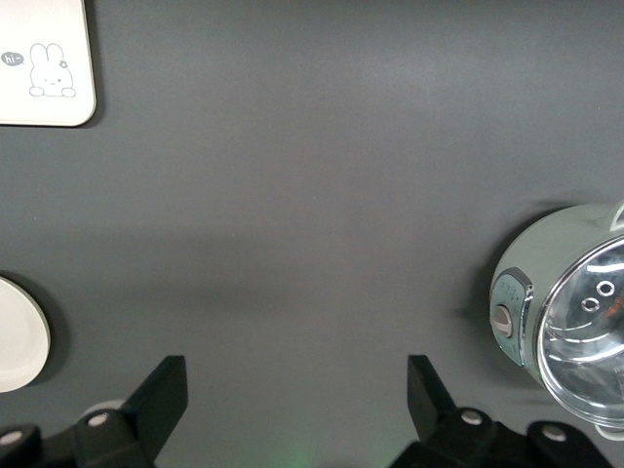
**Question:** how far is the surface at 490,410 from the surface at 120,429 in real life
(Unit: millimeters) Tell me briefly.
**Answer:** Approximately 642 mm.

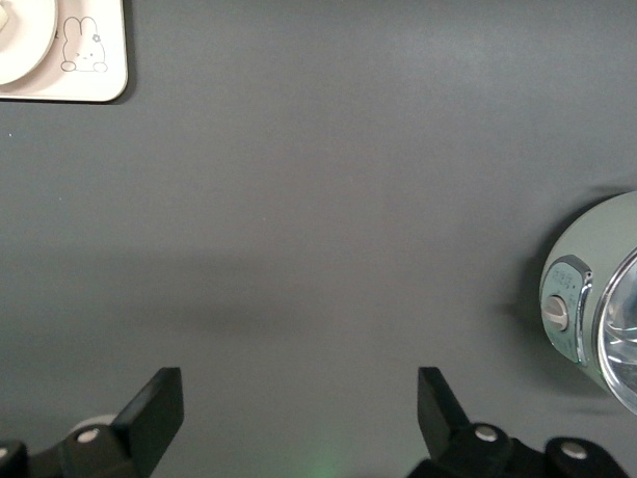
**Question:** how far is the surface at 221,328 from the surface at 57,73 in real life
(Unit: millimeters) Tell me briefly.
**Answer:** Approximately 395 mm.

